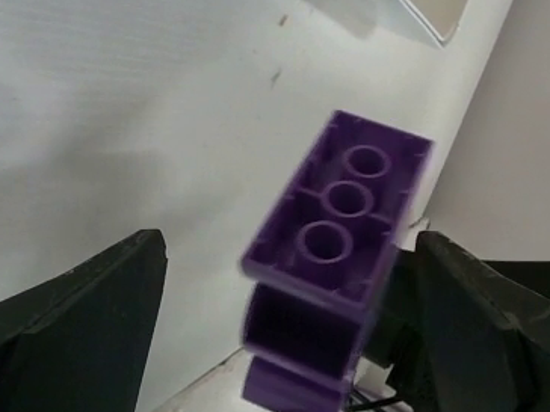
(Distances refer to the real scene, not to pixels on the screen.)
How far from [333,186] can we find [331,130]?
0.023 m

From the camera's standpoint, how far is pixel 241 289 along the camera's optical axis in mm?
342

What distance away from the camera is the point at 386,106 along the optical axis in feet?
1.408

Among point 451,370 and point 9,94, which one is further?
point 9,94

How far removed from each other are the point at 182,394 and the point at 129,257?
228mm

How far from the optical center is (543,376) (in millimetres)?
69

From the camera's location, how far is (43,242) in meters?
0.186

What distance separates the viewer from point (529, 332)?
0.266 ft

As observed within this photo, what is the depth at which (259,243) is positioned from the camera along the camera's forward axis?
15.0 centimetres

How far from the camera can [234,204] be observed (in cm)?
28.7

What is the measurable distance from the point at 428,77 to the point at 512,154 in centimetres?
33.5

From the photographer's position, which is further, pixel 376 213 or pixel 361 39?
pixel 361 39

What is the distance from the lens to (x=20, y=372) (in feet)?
0.268

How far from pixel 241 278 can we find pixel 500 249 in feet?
1.880

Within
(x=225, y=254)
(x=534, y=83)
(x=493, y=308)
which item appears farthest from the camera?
(x=534, y=83)

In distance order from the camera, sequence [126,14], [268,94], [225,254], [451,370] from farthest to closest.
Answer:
[225,254], [268,94], [126,14], [451,370]

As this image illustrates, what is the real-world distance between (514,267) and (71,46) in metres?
0.173

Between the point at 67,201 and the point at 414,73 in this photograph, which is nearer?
the point at 67,201

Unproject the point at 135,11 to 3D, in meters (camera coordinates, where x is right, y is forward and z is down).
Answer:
(-0.041, 0.173, -0.057)

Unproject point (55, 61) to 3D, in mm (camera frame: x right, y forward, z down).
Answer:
(-57, 157, -38)

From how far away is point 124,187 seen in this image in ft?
0.680

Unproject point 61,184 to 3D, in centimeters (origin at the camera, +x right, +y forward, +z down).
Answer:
(-6.3, 18.0, -0.7)

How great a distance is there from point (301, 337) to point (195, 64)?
0.103 metres
